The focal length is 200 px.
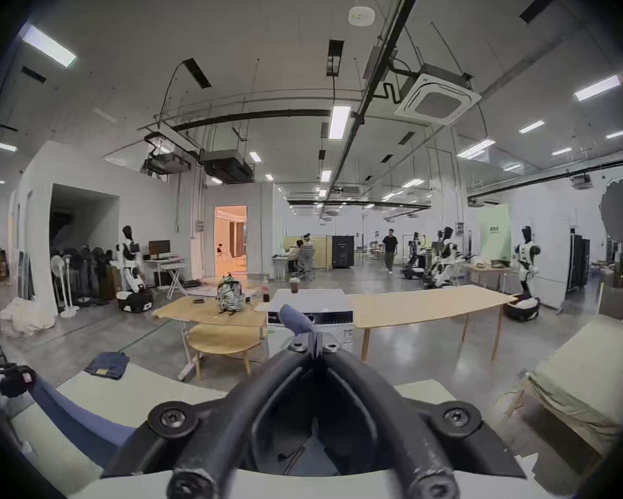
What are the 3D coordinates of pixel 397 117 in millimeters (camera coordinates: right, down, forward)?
(2753, -4224, 5273)

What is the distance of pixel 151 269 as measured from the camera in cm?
443.7

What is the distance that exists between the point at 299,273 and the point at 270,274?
0.931 meters

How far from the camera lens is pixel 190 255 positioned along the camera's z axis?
538.9 centimetres

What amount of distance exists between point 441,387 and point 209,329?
196.6cm

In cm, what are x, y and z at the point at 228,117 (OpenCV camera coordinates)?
(-163.9, -259.8, 325.8)

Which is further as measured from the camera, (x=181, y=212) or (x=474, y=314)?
(x=181, y=212)

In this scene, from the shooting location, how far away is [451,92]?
173.2 centimetres

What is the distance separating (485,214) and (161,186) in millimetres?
8868

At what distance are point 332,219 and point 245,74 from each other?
19.189 ft

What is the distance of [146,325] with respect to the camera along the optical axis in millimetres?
2332

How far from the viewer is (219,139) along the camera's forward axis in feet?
20.590

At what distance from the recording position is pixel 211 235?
612.6cm

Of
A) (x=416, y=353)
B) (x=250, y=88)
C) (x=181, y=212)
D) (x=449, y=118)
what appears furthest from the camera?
(x=181, y=212)

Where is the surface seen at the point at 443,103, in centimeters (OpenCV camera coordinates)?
(187.5, -207.4, 199.6)

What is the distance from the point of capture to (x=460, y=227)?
5208 mm

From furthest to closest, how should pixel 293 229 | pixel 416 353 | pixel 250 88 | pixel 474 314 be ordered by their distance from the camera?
pixel 293 229, pixel 250 88, pixel 474 314, pixel 416 353

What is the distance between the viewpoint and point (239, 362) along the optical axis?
187.6 cm

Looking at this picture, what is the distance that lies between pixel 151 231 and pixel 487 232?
861.4 cm

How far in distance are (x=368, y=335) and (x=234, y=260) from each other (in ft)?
19.598

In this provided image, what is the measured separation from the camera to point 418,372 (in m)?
1.646

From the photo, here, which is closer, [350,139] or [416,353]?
[416,353]

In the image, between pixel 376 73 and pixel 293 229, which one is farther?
pixel 293 229
